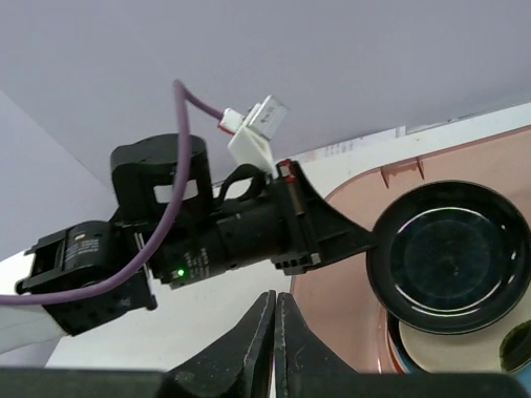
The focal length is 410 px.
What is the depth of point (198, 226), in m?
0.319
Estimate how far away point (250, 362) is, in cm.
8.5
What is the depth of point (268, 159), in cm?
34.4
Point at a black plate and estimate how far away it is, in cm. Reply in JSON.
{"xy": [452, 258], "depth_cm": 38.6}
